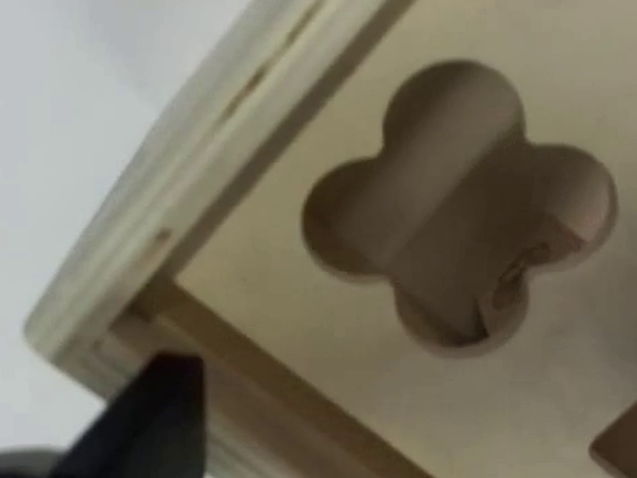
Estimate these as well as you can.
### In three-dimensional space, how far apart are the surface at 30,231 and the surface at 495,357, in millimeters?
166

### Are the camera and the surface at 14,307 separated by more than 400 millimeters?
No.

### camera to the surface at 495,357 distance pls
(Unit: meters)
0.164

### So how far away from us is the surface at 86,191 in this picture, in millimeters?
281

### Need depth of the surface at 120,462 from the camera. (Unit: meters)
0.115

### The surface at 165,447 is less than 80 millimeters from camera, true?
No.

